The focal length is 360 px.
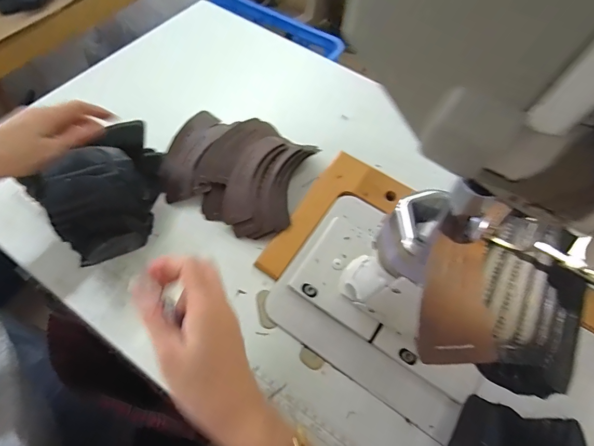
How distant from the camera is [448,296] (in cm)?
20.7

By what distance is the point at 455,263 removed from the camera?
0.714ft

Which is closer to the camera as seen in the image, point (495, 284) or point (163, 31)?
point (495, 284)

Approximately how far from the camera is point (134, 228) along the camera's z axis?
33.8cm

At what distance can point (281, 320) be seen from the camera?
38.0 cm

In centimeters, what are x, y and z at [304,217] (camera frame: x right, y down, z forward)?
(0.7, -0.7, 43.1)

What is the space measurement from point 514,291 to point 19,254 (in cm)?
46.2

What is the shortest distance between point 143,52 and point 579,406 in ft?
2.259

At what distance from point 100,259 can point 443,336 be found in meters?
0.293

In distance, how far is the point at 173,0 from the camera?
841mm

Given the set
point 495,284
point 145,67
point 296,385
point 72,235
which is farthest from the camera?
point 145,67

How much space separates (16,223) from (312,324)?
1.132ft

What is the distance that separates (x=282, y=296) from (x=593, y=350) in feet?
1.014

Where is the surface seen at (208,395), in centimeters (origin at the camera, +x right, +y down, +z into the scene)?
(-5.7, 11.0, 22.5)

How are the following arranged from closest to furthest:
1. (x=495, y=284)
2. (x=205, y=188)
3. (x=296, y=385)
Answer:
(x=495, y=284) < (x=296, y=385) < (x=205, y=188)

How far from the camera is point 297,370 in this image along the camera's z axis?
359 millimetres

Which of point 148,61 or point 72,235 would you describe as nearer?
point 72,235

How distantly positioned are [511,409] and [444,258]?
238 mm

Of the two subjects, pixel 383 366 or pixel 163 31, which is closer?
pixel 383 366

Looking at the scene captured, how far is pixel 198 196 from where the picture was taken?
43.1cm

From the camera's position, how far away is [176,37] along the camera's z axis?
0.562 metres

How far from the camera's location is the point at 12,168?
30.7 centimetres

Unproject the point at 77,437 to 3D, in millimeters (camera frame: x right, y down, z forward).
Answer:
(-283, 275, 439)
